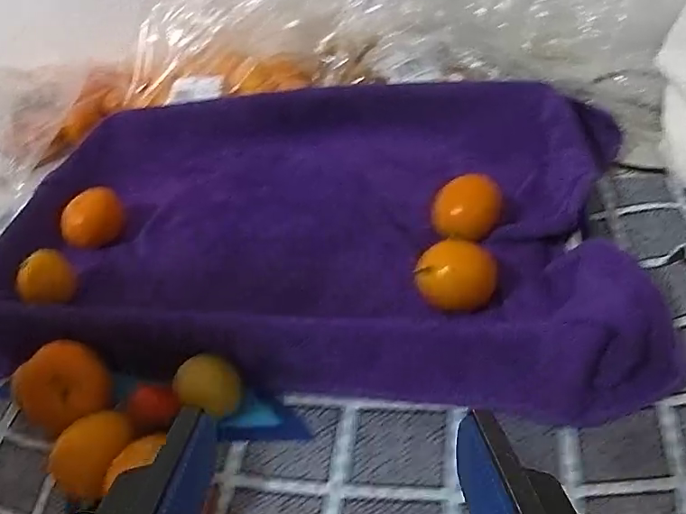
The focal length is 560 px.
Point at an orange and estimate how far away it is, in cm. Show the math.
Location: (452, 273)
Opposite edges: (414, 275), (496, 275)
Apparent size = 496 − 414 = 82 px
Physical size ≈ 3.4 cm
Distance = focal length × physical size / apparent size = 560 × 3.4 / 82 = 23.2 cm
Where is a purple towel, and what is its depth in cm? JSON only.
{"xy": [277, 233], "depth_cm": 30.6}
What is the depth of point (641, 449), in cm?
17.9
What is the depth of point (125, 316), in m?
0.230
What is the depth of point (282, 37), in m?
0.430
